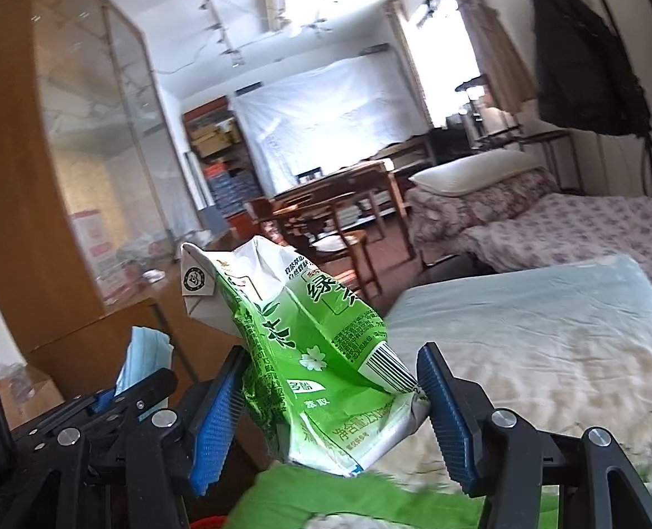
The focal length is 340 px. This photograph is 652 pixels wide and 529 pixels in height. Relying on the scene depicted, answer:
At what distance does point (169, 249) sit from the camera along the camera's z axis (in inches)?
49.16

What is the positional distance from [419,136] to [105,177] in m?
3.41

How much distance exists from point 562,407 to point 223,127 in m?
4.04

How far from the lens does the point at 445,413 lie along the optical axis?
8.3cm

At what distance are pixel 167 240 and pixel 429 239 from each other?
1.23m

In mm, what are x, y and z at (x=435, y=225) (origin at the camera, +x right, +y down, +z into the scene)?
(528, -191, 1600)

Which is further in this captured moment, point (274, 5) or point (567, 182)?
point (274, 5)

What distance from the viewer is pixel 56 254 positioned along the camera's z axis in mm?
648

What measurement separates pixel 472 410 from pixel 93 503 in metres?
0.10

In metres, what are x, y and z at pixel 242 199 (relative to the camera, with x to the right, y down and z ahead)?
(-0.952, -0.737, 3.786)

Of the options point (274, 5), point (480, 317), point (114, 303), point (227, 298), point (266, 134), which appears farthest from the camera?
point (266, 134)

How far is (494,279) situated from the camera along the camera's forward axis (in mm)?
591

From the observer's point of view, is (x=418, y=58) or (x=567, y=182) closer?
(x=567, y=182)

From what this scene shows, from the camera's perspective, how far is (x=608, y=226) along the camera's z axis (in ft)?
3.22

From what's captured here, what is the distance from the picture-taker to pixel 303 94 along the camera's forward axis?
11.340 feet

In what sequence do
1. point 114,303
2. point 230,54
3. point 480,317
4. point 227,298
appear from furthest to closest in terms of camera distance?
point 230,54 → point 114,303 → point 480,317 → point 227,298

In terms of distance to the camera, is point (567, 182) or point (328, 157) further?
point (328, 157)

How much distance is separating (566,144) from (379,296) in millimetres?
1505

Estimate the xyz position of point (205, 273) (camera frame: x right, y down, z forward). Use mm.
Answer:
(-42, 3, 116)

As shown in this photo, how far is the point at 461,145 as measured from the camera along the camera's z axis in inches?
121.24

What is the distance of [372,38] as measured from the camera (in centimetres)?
348.2

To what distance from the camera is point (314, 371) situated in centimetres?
10.7

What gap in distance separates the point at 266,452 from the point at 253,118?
3376 mm
